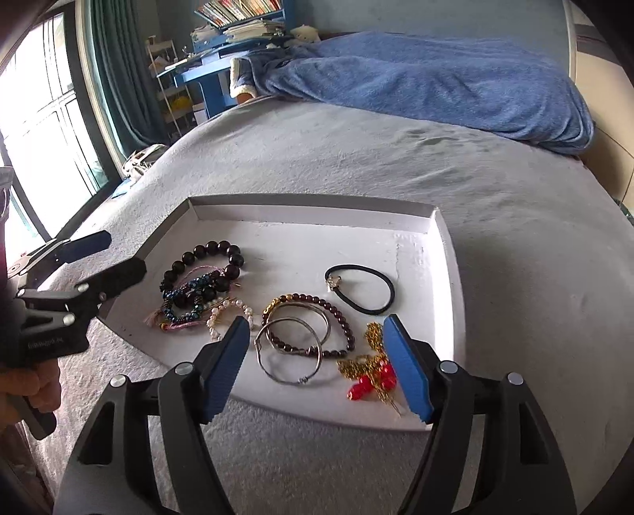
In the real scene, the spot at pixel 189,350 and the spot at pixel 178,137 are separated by 2149 mm, point to point.
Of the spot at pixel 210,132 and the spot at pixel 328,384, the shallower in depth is the spot at pixel 328,384.
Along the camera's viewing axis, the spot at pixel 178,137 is 1666 mm out.
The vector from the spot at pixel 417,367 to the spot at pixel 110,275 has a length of 163 mm.
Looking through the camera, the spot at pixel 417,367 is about 72 mm away.
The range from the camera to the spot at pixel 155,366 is 163 mm.
